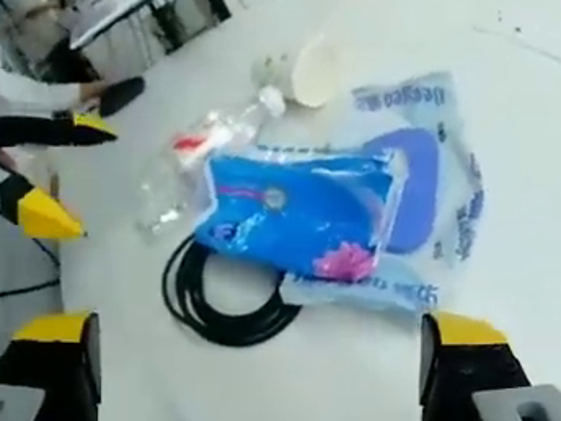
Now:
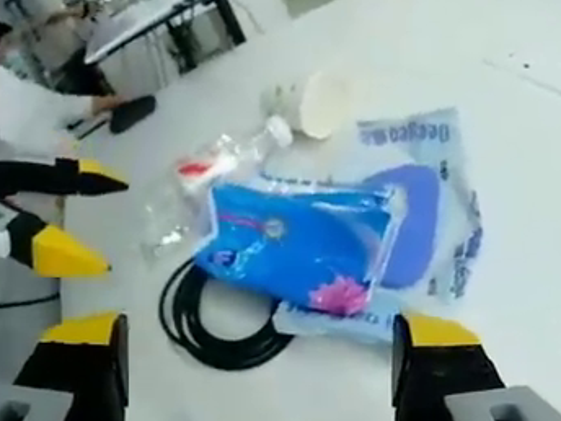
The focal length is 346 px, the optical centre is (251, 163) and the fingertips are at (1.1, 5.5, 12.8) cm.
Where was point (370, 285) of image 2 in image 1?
[376, 250]
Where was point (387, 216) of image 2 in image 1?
[389, 178]
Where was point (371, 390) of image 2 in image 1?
[380, 360]
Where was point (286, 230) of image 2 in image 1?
[286, 199]
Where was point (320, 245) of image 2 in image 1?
[322, 212]
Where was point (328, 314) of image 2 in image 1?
[335, 281]
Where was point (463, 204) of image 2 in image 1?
[463, 167]
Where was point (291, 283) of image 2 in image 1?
[294, 253]
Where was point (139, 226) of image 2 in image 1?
[136, 205]
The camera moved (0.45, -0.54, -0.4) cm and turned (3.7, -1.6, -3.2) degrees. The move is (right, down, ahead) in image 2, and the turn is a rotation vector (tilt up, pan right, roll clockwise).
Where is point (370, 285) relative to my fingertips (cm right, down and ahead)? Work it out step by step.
Same point in image 1: (376, 250)
Lens distortion: too large to triangulate
Estimated depth ≈ 18.3 cm
Right of the camera ≈ 6.9 cm
Down from the camera ≈ 7.0 cm
From the fingertips = (right, down, depth) − fingertips = (6.9, 7.0, 18.3) − (1.1, 5.5, 12.8) = (5.8, 1.5, 5.5) cm
Would the fingertips close on that exact spot? no
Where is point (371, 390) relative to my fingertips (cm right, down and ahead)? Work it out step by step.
Same point in image 1: (380, 360)
Lens distortion: too large to triangulate
Estimated depth ≈ 16.1 cm
Right of the camera ≈ 7.0 cm
Down from the camera ≈ 13.2 cm
From the fingertips = (right, down, depth) − fingertips = (7.0, 13.2, 16.1) − (1.1, 5.5, 12.8) = (5.9, 7.7, 3.3) cm
Would the fingertips close on that exact spot? no
